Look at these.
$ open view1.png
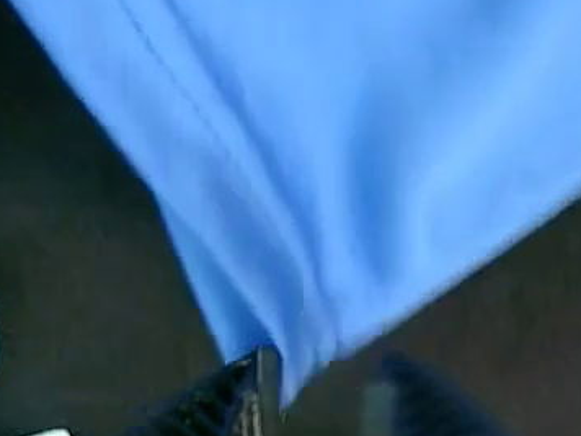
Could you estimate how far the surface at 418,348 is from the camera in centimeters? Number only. 18.1
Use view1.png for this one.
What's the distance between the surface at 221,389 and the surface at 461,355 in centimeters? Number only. 8.1
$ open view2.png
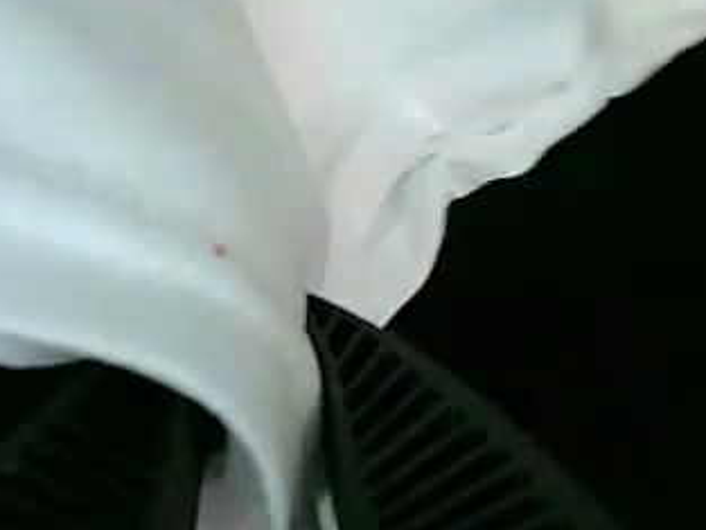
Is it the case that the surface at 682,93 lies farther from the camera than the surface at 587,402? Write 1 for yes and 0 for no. 0
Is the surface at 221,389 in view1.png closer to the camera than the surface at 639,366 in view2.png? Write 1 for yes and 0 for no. 1
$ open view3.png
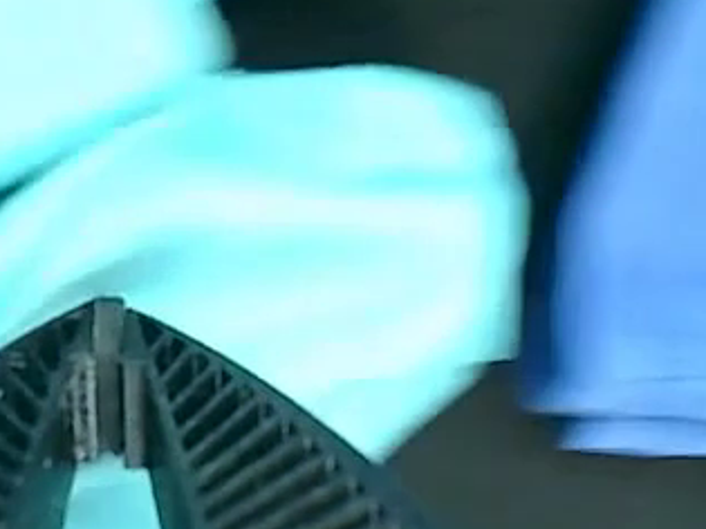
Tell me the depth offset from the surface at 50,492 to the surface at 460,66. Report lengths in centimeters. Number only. 4.8
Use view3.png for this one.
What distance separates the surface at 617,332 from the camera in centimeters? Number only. 16.6
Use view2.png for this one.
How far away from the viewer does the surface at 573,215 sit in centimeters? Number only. 22.2
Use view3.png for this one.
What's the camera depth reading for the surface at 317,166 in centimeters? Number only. 13.7
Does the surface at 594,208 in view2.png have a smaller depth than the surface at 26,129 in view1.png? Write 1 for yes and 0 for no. 0
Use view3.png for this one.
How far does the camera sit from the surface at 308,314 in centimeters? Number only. 14.5
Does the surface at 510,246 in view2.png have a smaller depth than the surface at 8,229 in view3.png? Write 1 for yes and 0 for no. 0
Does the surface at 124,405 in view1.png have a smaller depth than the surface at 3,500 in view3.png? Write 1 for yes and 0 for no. 0
